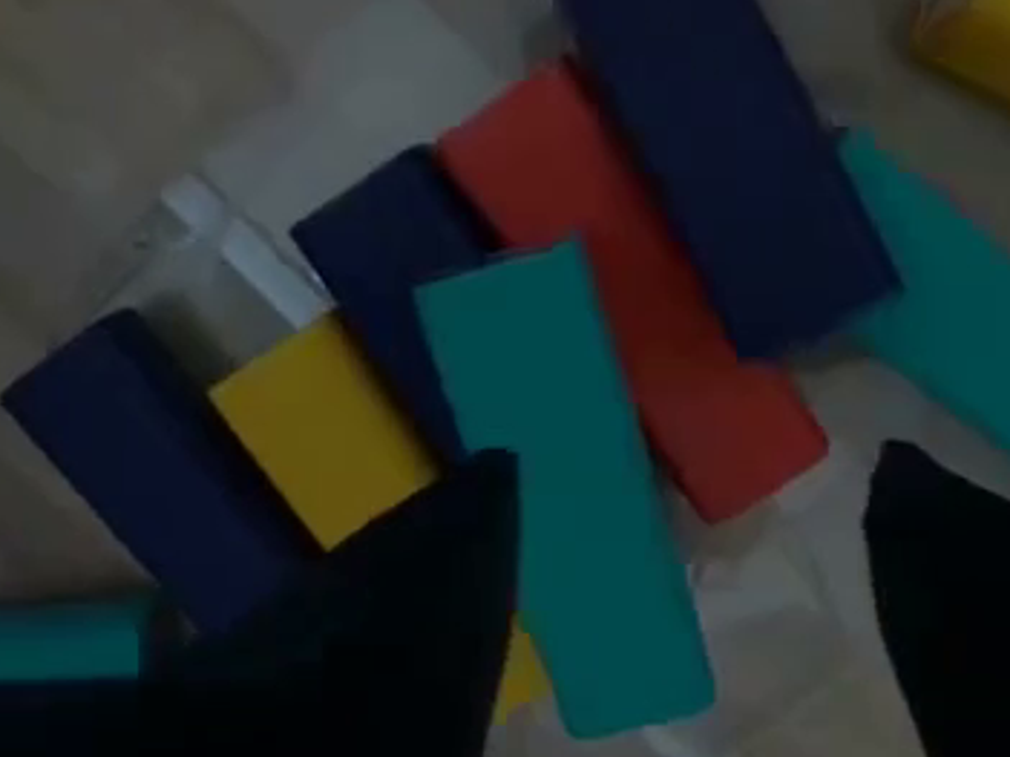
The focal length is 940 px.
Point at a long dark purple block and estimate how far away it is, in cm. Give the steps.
Position in the image: (703, 90)
Edge pixels: (625, 131), (780, 49)
Size in the image = sqrt((780 - 625)^2 + (131 - 49)^2) = 175 px
Actual size: about 2.3 cm
Distance from the camera = focal length * actual size / size in the image = 940 * 2.3 / 175 = 12.4 cm
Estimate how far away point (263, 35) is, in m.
0.15
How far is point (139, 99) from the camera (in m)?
0.16
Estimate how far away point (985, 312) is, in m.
0.14
